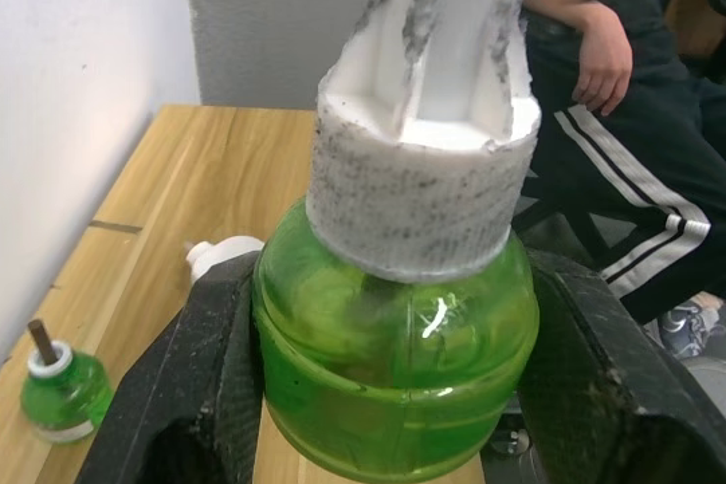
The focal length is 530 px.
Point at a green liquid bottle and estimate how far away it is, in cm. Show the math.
Location: (391, 378)
Edges: (260, 331), (519, 372)
Apparent size = sqrt((519 - 260)**2 + (372 - 331)**2) = 262 px
Physical size ~ 3.5 cm
Distance = focal length * physical size / apparent size = 530 * 3.5 / 262 = 7.1 cm
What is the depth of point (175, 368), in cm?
6.3
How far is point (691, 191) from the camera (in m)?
0.82
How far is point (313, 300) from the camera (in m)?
0.07
